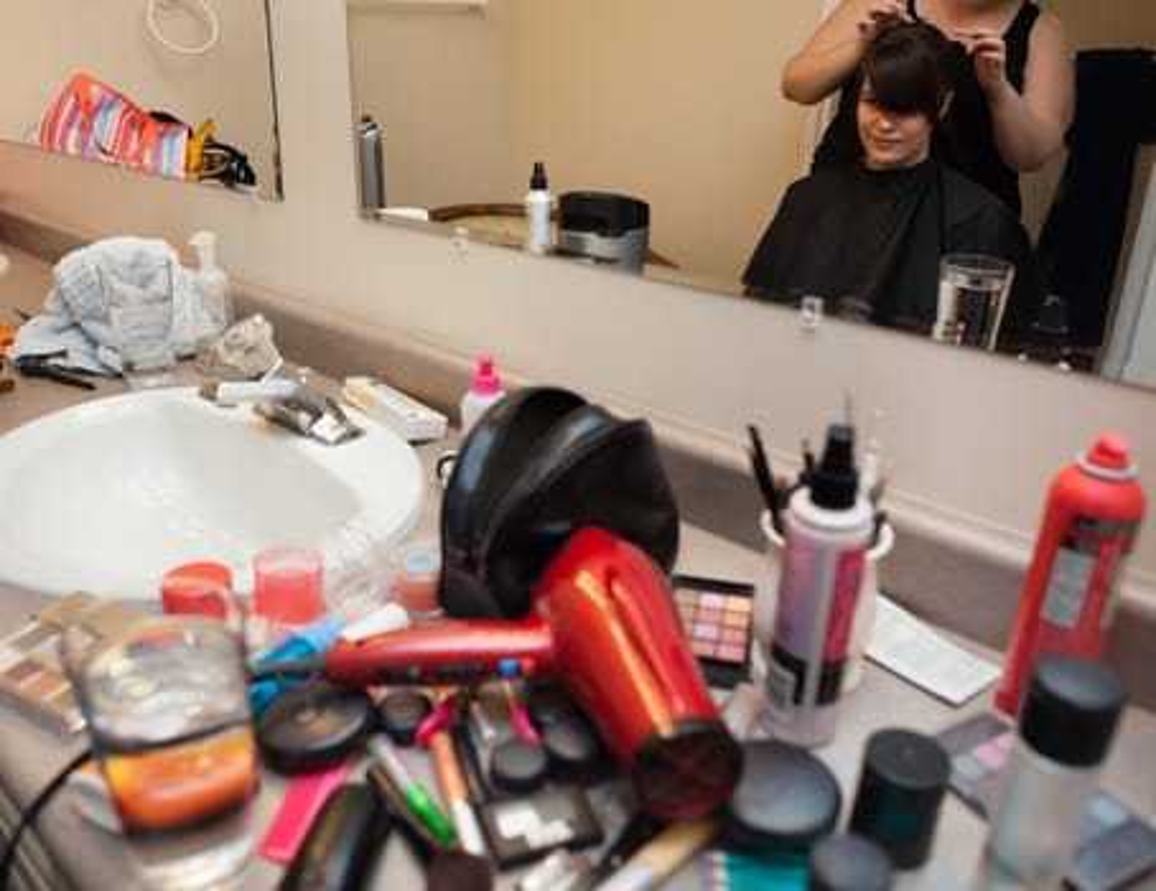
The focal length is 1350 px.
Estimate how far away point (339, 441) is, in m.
1.182
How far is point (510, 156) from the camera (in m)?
1.259
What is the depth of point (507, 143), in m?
1.263
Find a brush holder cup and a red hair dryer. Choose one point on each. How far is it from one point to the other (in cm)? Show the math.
Brush holder cup: at (861, 604), depth: about 84.4 cm
Red hair dryer: at (592, 660), depth: about 78.2 cm
Offset in the image plane: about 17.1 cm
Depth offset = 84.4 - 78.2 = 6.2 cm
Straight-line distance = sqrt(offset in the image plane^2 + depth offset^2) = sqrt(17.1^2 + 6.2^2) = 18.2 cm
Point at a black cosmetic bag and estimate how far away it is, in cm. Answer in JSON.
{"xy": [546, 497], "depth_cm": 86.7}
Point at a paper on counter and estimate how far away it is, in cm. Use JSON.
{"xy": [925, 655], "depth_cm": 92.2}
